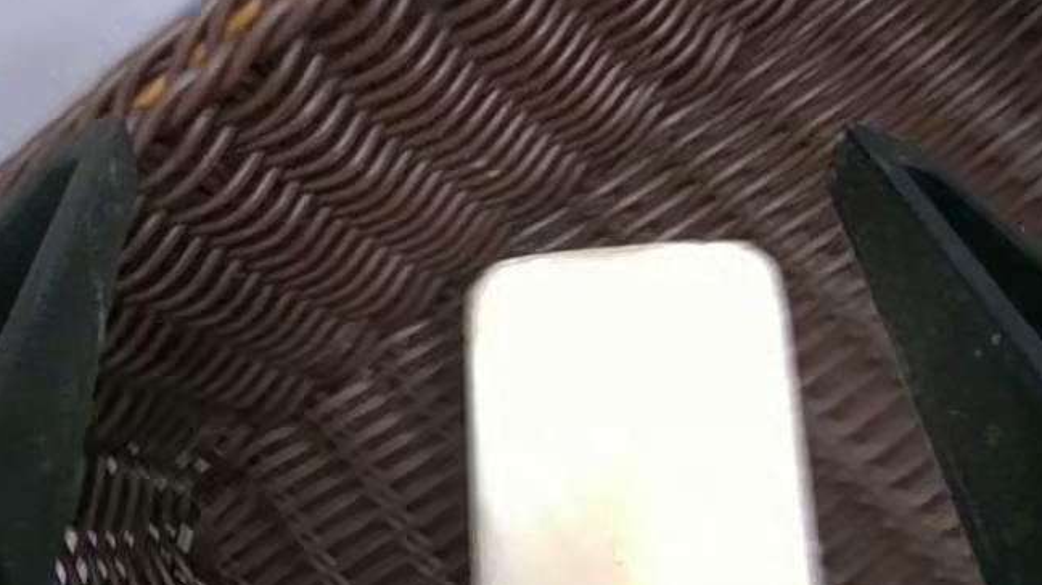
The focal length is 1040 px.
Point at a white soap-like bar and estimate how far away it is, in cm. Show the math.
Location: (648, 490)
Endpoints: (469, 497), (812, 486)
Apparent span = sqrt((812 - 469)^2 + (497 - 486)^2) = 343 px
Real span ≈ 6.0 cm
Depth = focal length * real span / apparent span = 1040 * 6.0 / 343 = 18.2 cm
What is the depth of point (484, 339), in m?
0.20
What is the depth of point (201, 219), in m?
0.18
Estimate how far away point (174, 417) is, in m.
0.23
